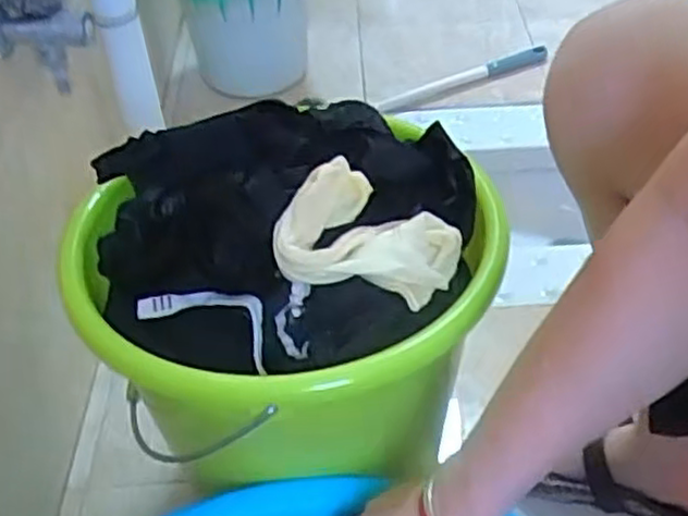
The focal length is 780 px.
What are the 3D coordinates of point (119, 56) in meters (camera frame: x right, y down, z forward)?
(-0.253, -0.228, 0.896)

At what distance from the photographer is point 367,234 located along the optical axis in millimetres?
521

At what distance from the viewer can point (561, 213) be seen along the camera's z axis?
1.170 m

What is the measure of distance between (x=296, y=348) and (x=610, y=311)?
0.714ft

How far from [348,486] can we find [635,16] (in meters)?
0.369

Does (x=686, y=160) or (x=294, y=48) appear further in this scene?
(x=294, y=48)

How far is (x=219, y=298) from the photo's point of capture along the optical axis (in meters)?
0.549

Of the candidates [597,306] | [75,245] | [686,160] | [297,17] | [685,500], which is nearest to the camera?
[686,160]

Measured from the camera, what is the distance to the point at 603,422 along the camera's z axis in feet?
1.312

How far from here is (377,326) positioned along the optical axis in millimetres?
507

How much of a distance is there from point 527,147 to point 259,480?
2.482ft

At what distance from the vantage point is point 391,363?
48.8cm

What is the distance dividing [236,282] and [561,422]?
245 millimetres

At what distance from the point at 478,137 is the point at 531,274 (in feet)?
0.973

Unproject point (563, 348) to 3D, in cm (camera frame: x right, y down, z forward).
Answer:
(11.3, 4.7, 40.0)

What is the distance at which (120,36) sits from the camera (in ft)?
2.871

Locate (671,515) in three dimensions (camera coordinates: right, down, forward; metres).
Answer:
(0.288, 0.227, 0.677)

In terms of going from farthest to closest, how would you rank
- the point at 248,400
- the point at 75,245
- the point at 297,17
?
the point at 297,17, the point at 75,245, the point at 248,400

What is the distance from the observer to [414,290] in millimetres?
517

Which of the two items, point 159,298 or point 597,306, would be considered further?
point 159,298

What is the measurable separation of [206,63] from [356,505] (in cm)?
101.7

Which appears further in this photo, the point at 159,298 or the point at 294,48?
the point at 294,48

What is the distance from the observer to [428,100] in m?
1.261
